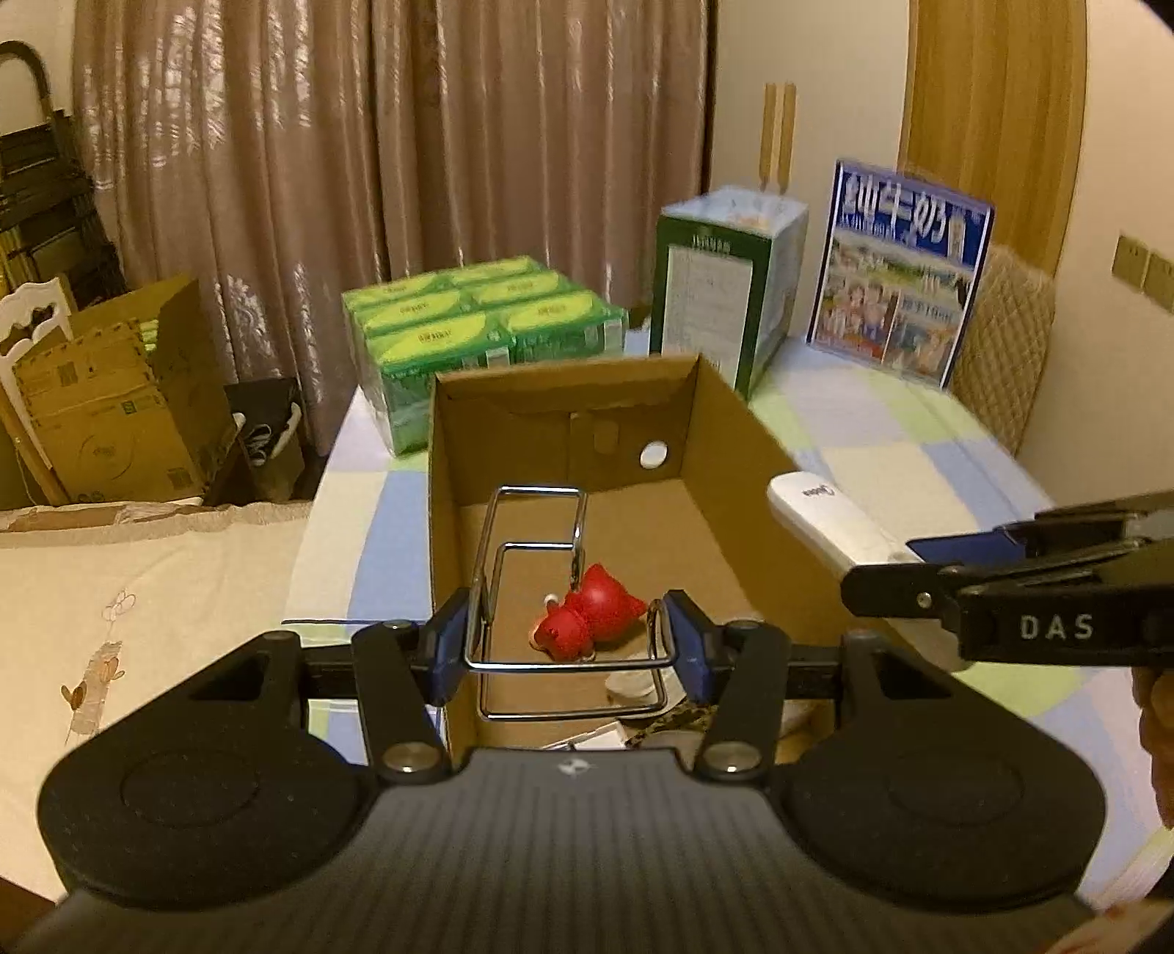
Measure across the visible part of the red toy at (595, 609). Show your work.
Real size ≈ 6.4 cm
Edges: (546, 651), (623, 586)
Size in pixels = √((623 - 546)² + (651 - 586)²) = 101 px
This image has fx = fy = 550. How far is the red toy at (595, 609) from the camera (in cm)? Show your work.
Distance = focal length × real size / size in pixels = 550 × 6.4 / 101 = 34.9 cm
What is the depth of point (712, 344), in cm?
57.7
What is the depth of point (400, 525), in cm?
44.4
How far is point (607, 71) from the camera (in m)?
1.13
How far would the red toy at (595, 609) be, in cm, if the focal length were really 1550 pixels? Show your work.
Distance = focal length × real size / size in pixels = 1550 × 6.4 / 101 = 98.2 cm
